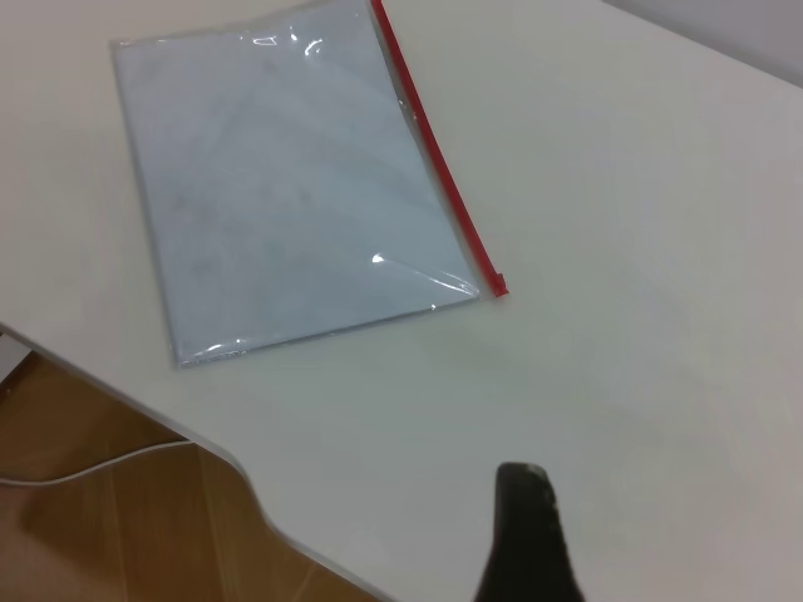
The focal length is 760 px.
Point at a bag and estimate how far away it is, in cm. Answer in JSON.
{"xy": [289, 188], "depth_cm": 58.7}
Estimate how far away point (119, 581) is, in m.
1.234
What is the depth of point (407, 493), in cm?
47.4
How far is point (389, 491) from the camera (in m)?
0.474
